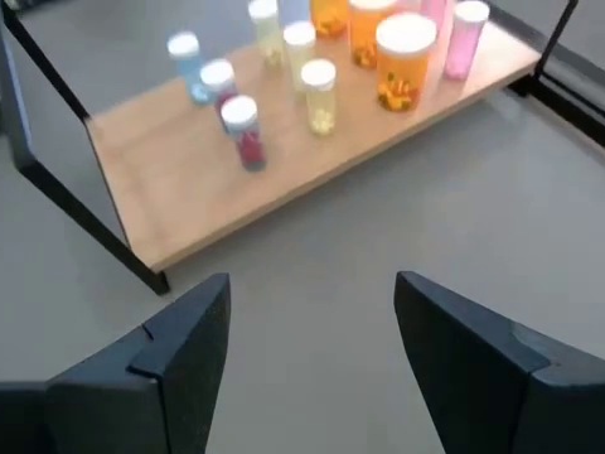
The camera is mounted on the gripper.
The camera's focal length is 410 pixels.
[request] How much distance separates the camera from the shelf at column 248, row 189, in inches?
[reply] around 14.3 in
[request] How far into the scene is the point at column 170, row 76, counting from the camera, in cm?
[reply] around 55.7 cm
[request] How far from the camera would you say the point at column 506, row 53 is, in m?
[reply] around 0.418 m
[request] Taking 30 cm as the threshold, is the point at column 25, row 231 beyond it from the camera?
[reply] yes
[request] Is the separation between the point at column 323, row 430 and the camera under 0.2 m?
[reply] no
